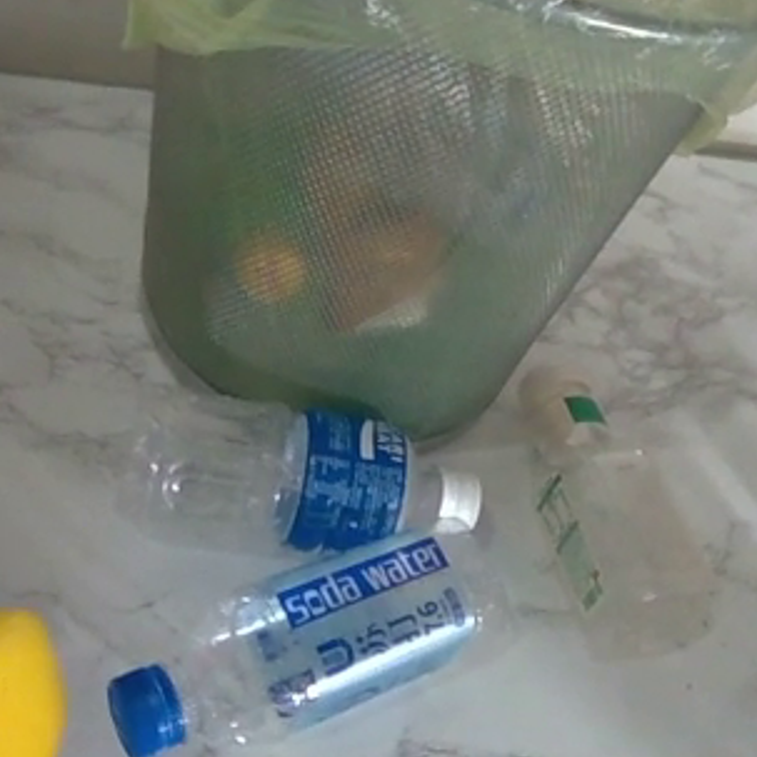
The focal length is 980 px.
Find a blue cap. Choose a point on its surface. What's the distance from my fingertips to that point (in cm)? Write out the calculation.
Where the fingertips would meet: pixel (513, 668), depth: about 9.5 cm
Blue cap: pixel (143, 698), depth: about 35.6 cm
Forward = object depth - fingertip depth = 35.6 - 9.5 = 26.1 cm
Right of the fingertips: about -13.3 cm
Down from the fingertips: about 9.3 cm
Distance = sqrt(forward^2 + right^2 + down^2) = sqrt(26.1^2 + (-13.3)^2 + 9.3^2) = 30.7 cm
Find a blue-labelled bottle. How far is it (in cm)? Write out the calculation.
Position in the image: (348, 628)
Edges: (274, 578), (331, 714)
Span in the image = sqrt((331 - 274)^2 + (714 - 578)^2) = 147 px
Physical span: about 5.9 cm
Depth = focal length * physical span / span in the image = 980 * 5.9 / 147 = 39.3 cm
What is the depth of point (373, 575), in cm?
40.7
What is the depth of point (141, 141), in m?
0.597
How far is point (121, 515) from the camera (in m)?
0.440
